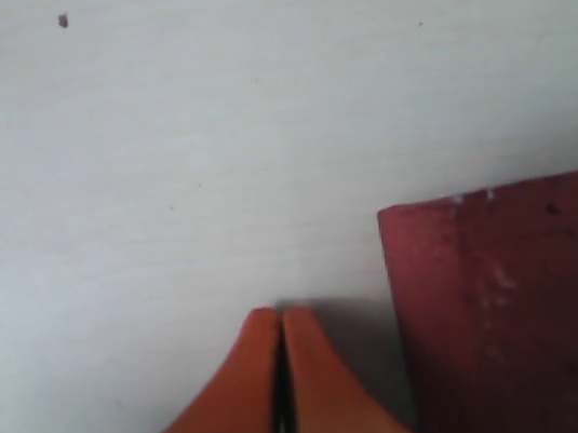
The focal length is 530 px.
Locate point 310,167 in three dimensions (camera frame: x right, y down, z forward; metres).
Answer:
(0.005, -0.012, 0.133)

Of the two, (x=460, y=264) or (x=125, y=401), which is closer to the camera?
(x=460, y=264)

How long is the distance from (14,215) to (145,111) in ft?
0.13

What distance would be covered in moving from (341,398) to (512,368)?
0.100ft

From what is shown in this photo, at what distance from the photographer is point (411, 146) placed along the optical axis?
135 mm

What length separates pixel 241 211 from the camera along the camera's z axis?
13.1 centimetres

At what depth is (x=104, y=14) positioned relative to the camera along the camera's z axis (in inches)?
5.19

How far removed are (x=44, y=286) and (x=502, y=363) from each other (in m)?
0.10

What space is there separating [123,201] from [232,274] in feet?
0.11

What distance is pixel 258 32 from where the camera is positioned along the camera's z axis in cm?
13.4

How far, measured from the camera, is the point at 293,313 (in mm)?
112

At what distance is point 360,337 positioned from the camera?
0.13 m

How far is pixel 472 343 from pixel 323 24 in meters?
0.09

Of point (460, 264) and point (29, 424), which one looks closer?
point (460, 264)

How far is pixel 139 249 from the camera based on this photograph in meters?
0.13

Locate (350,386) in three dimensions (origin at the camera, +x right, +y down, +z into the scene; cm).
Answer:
(1.0, 2.7, 8.4)

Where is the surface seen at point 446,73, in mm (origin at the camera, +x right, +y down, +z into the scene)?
(40, -36, 136)

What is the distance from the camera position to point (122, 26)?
5.20 inches

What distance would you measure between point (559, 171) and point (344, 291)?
2.45 inches

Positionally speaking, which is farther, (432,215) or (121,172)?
(121,172)

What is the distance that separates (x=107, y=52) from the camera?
0.13 meters
